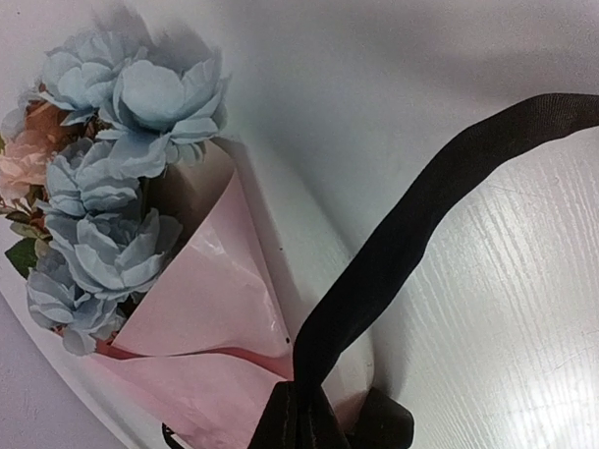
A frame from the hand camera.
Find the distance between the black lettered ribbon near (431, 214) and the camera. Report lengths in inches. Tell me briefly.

Measured from the camera, the black lettered ribbon near (431, 214) is 5.4 in away.

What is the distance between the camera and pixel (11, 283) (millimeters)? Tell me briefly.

Relative to the camera, pixel (11, 283) sits at a depth of 458 mm.

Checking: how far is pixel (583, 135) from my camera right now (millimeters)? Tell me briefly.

In camera coordinates, pixel (583, 135) has a depth of 98 mm.

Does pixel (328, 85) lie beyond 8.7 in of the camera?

No

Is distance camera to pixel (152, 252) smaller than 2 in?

No

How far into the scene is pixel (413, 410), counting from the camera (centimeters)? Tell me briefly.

The camera sees pixel (413, 410) at a depth of 19.5 cm.

